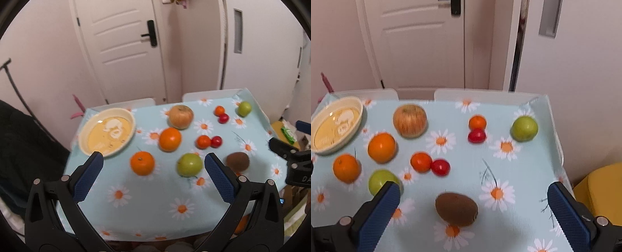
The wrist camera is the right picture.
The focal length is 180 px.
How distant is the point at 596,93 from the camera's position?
0.446 meters

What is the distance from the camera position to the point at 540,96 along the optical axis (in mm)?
385

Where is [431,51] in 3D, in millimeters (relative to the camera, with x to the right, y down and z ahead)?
(-263, -554, 1200)

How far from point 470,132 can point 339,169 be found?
10.65 inches

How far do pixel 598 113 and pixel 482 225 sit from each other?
563 mm

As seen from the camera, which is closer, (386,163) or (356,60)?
(386,163)

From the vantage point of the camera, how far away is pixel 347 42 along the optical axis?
3.036 feet

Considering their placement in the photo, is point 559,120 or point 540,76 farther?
point 559,120

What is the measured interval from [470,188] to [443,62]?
116.2 centimetres

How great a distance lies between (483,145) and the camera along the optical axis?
13.61 inches

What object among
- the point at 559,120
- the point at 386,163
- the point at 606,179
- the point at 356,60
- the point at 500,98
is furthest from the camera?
the point at 356,60

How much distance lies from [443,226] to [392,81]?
1441 mm

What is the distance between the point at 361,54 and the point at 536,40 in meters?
1.310

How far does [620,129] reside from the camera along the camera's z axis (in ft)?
1.766

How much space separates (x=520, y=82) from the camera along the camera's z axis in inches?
18.13

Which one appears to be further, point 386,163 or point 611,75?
point 611,75

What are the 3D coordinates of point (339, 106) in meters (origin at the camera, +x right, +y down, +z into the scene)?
(-0.381, -0.065, 0.421)

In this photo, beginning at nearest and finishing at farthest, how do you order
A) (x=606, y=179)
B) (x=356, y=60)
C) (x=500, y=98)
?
(x=500, y=98) < (x=606, y=179) < (x=356, y=60)

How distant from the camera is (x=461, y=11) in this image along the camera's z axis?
3.161ft

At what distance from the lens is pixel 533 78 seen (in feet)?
1.462

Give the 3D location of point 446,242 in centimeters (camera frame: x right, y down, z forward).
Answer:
(-3.2, 17.2, 21.5)

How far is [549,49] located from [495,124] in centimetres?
24.3

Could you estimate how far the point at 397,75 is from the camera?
1.361m
